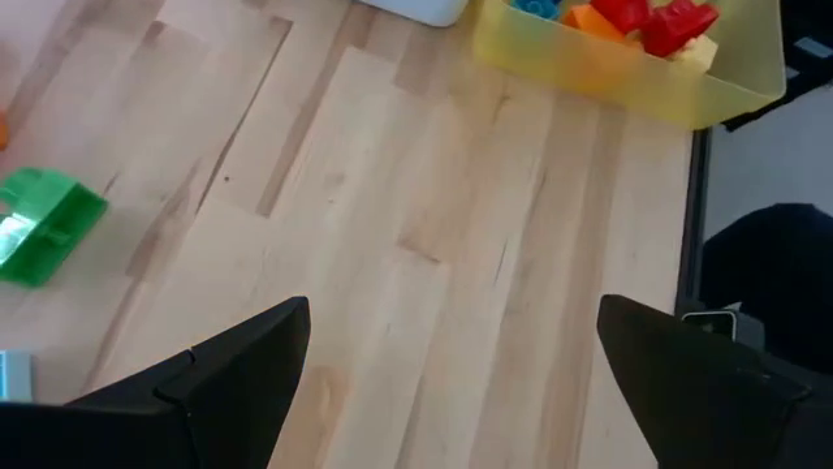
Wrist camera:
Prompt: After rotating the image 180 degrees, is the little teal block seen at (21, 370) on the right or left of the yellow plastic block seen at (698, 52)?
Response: right

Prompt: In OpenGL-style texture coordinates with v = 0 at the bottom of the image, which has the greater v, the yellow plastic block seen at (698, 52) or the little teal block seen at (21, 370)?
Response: the yellow plastic block

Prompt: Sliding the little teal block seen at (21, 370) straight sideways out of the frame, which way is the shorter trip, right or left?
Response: left

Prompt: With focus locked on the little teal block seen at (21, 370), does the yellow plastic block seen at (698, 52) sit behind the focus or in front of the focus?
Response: behind the focus

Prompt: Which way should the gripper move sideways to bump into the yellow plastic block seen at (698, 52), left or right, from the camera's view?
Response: right

